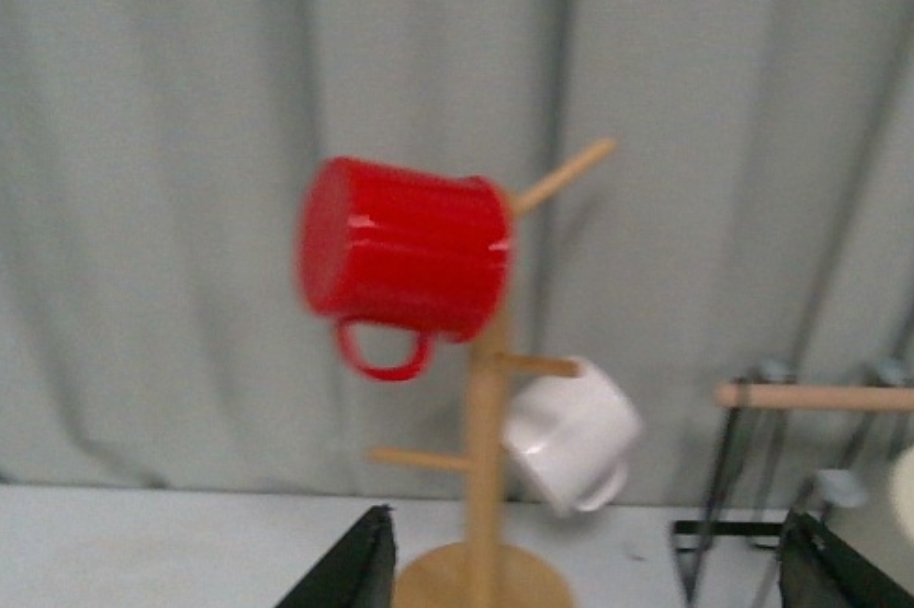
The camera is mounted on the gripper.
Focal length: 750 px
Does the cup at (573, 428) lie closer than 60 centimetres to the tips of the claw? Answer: Yes
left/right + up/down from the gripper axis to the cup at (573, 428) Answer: Right: 2.8 centimetres; down: 16.3 centimetres
